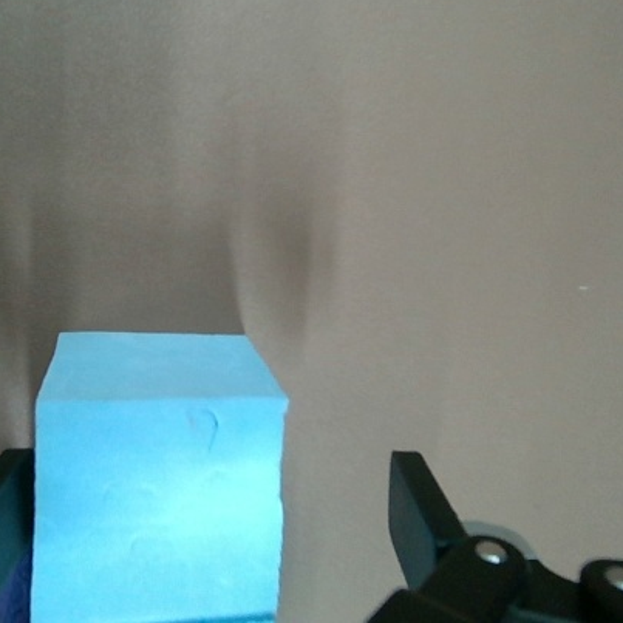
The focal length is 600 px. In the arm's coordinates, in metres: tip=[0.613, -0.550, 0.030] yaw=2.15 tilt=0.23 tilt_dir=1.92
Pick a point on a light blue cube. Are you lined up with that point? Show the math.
Light blue cube: pixel (161, 405)
Spot straight below the gripper: (213, 485)
Gap right in the picture ~ -0.014 m
Gap up in the picture ~ 0.033 m
Picture right, in the arm's axes = (cos(yaw), sin(yaw)) = (cos(2.15), sin(2.15)) = (-0.547, 0.837)
Picture up, in the arm's axes = (-sin(yaw), cos(yaw)) = (-0.837, -0.547)
Move = gap right * picture right + gap up * picture up = -0.014 * (-0.547, 0.837) + 0.033 * (-0.837, -0.547) = (-0.020, -0.030) m
Target = tip + move = (0.613, -0.550) + (-0.020, -0.030) = (0.593, -0.580) m
Distance to move = sqrt((-0.020)**2 + (-0.030)**2) = 0.036 m
Lined up (within 0.02 m)? 0.036 >= 0.02, so no
